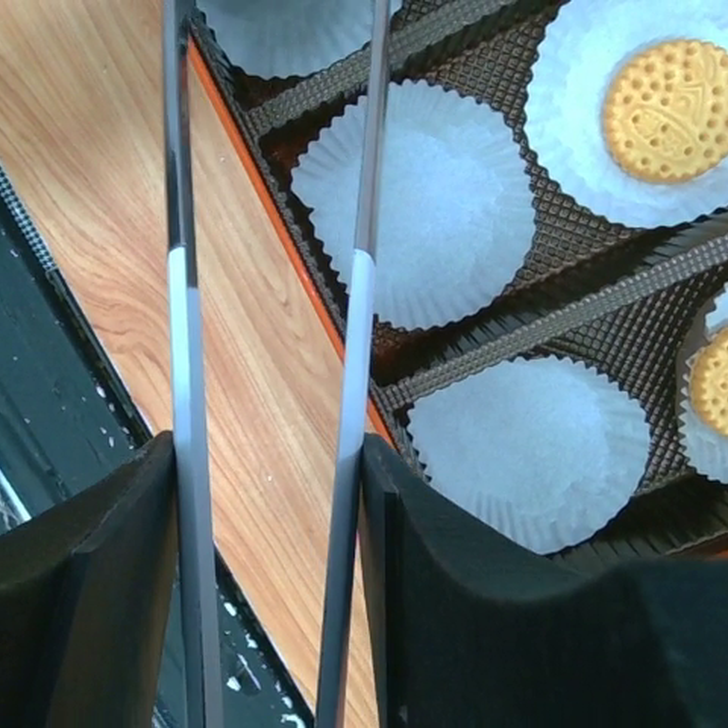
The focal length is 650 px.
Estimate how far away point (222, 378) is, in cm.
28.3
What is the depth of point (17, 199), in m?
0.279
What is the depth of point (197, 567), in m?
0.126
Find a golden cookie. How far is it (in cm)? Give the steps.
Pixel: (675, 106)
Edge pixels: (675, 41), (675, 182)
Size in the image = 182 − 41 = 141 px
True size ≈ 4.8 cm
Distance from the camera = focal length × true size ÷ size in the image = 650 × 4.8 ÷ 141 = 22.1 cm
